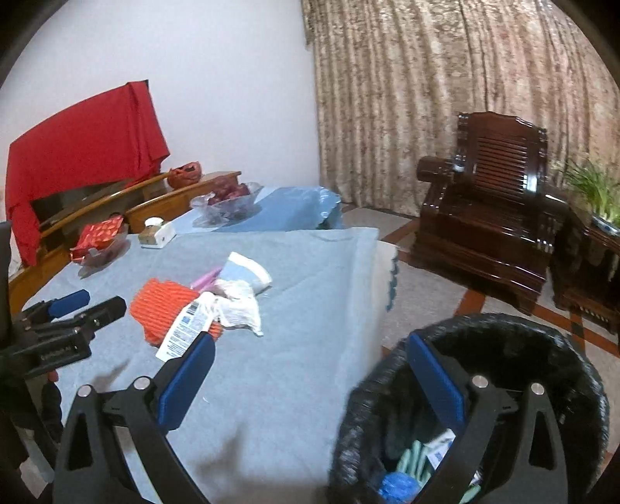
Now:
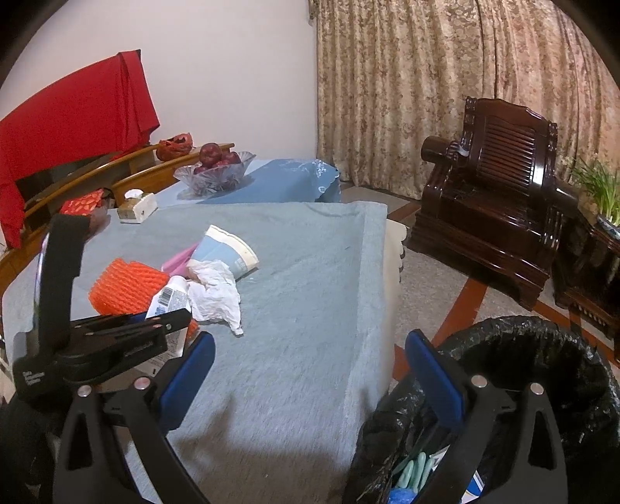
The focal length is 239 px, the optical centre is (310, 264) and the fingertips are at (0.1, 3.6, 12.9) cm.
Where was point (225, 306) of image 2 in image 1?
[248, 315]
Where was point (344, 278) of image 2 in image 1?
[339, 292]
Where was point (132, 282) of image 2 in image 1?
[166, 297]
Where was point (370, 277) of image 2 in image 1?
[358, 290]
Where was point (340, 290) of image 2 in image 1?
[336, 301]
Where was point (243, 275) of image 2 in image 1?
[260, 291]
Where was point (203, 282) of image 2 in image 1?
[229, 296]
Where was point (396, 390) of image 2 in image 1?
[375, 369]
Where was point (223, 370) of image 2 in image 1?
[246, 362]
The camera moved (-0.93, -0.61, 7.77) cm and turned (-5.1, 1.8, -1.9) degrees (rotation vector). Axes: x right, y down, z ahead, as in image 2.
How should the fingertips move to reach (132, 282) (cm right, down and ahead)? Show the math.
Same point in image 1: (166, 297)
Lens distortion: too large to triangulate
Depth ≈ 21.5 cm
Right of the camera ≈ -20.2 cm
Down from the camera ≈ 2.1 cm
Offset = (right, down, depth) - fingertips = (-20.2, 2.1, 21.5) - (0.1, 3.6, 12.9) = (-20.3, -1.5, 8.6) cm
Is that point where the fingertips would close? no
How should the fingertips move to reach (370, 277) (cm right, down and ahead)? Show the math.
Same point in image 1: (358, 290)
Lens distortion: small
Corrected for the turn = (358, 290) rotated by (5.1, -1.8, 1.9) degrees = (349, 270)
Parallax in x = 349 - 370 = -21 px
Pixels from centre = 349 - 310 = 39 px
Depth = (focal length · move right - pixels from centre · move ahead) / parallax = (239 · (-0.93) - 39 · 7.77) / (-21) = (-222.27 - 303.03) / (-21) = -525.3 / (-21) = 25.0 cm
Right of the camera = (x - centre x) · depth / focal length = (370 - 310) · 25.0 / 239 = 6.3 cm
Down from the camera = (y - centre y) · depth / focal length = (277 - 264) · 25.0 / 239 = 1.4 cm
Offset = (right, down, depth) - fingertips = (6.3, 1.4, 25.0) - (0.1, 3.6, 12.9) = (6.2, -2.2, 12.1) cm
Is that point where the fingertips would close? no
